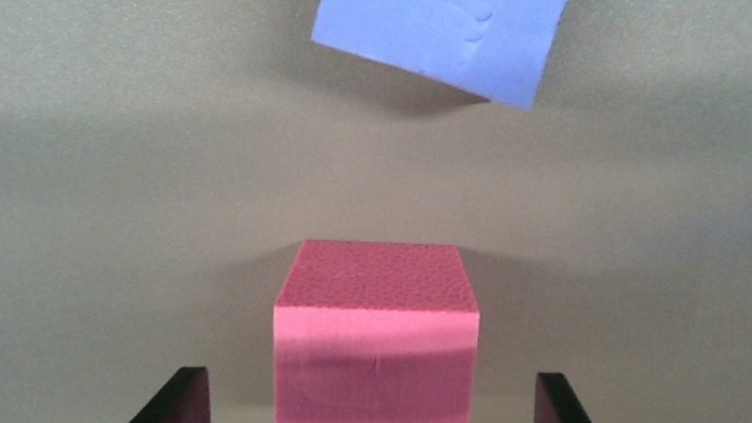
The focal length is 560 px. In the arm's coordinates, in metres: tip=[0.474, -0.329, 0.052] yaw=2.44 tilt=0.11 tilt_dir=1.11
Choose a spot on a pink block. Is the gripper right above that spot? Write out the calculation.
Pink block: at (376, 320)
Spot straight below the gripper: (372, 399)
Error right in the image ≈ 0.002 m
Error up in the image ≈ 0.027 m
Image right, in the arm's axes = (cos(yaw), sin(yaw)) = (cos(2.44), sin(2.44)) = (-0.764, 0.645)
Image up, in the arm's axes = (-sin(yaw), cos(yaw)) = (-0.645, -0.764)
Move = error right * image right + error up * image up = 0.002 * (-0.764, 0.645) + 0.027 * (-0.645, -0.764) = (-0.019, -0.019) m
Target = tip + move = (0.474, -0.329) + (-0.019, -0.019) = (0.455, -0.348) m
Distance to move = sqrt((-0.019)^2 + (-0.019)^2) = 0.027 m
Lined up (within 0.02 m)? 0.027 >= 0.02, so no
